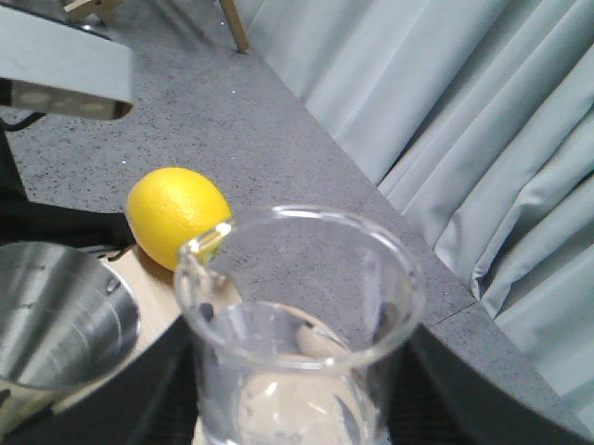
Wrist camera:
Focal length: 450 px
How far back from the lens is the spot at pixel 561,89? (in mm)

480

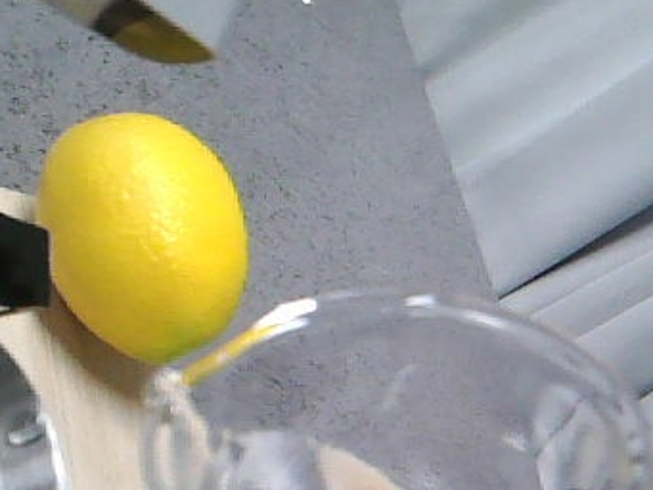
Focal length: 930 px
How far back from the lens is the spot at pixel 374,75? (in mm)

672

